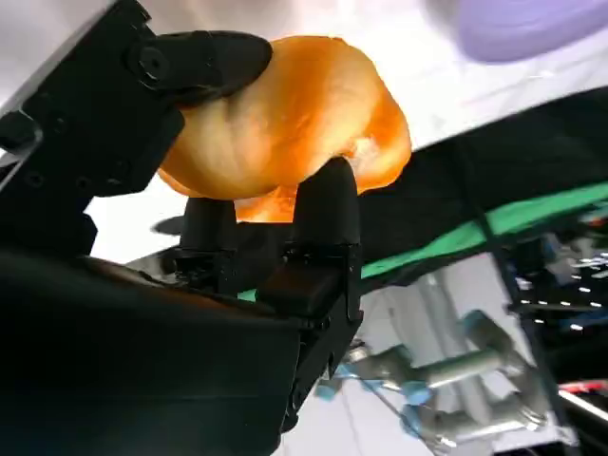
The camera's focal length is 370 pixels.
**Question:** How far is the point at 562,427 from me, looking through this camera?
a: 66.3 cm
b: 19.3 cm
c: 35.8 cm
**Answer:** a: 66.3 cm

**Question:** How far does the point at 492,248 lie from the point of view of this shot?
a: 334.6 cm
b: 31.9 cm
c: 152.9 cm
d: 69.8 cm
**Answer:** d: 69.8 cm

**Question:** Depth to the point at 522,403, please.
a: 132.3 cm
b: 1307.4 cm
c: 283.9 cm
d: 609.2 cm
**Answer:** a: 132.3 cm

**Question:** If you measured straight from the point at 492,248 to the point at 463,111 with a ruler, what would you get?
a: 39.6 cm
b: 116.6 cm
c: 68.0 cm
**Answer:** a: 39.6 cm

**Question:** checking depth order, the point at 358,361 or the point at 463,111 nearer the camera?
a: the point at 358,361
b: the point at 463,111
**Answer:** b: the point at 463,111

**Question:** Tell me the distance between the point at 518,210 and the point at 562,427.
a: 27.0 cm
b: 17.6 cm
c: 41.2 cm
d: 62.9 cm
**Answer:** c: 41.2 cm

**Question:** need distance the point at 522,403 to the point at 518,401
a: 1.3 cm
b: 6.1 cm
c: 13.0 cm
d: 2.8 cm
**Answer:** a: 1.3 cm

